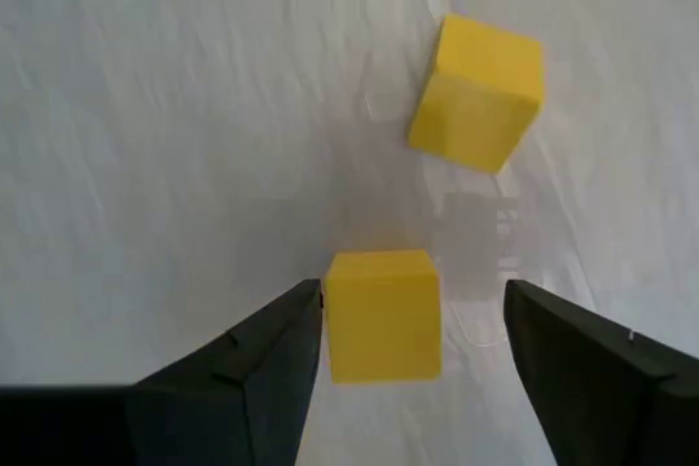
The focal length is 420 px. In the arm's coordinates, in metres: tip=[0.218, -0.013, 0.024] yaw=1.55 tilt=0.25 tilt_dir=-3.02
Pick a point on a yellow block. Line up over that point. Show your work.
Yellow block: at (382, 315)
Going straight down, the gripper lands at: (413, 304)
Offset right in the image ≈ -0.008 m
Offset up in the image ≈ -0.001 m
Image right, in the arm's axes = (cos(yaw), sin(yaw)) = (cos(1.55), sin(1.55)) = (0.021, 1.000)
Image up, in the arm's axes = (-sin(yaw), cos(yaw)) = (-1.000, 0.021)
Move = offset right · image right + offset up · image up = -0.008 · (0.021, 1.000) + (-0.001) · (-1.000, 0.021) = (0.001, -0.008) m
Goal = tip + move = (0.218, -0.013) + (0.001, -0.008) = (0.219, -0.021) m
Length of the move = √(0.001² + (-0.008)²) = 0.008 m
Lined up already (within 0.02 m)? 0.008 < 0.02, so yes
